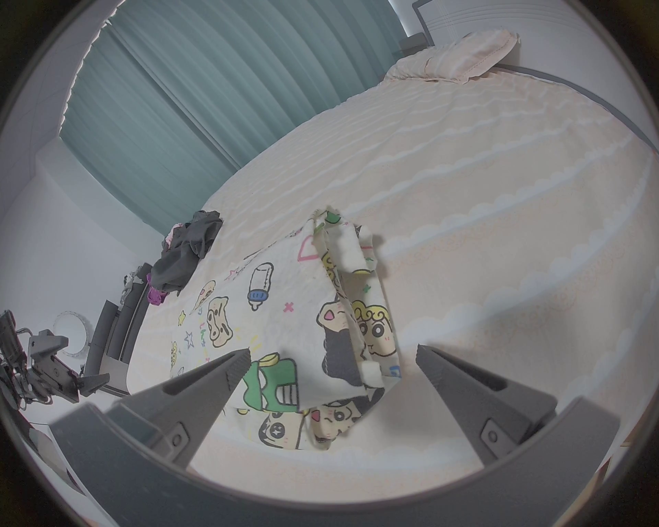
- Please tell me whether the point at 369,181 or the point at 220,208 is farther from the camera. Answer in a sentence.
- The point at 220,208 is the more distant one.
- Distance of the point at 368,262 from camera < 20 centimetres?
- Yes
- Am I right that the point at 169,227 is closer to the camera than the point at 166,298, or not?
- No
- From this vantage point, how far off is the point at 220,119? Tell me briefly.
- About 103.0 centimetres from the camera.
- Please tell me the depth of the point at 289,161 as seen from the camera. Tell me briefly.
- Looks like 49.6 centimetres.
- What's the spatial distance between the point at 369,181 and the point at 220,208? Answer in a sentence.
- I get 72.2 centimetres.
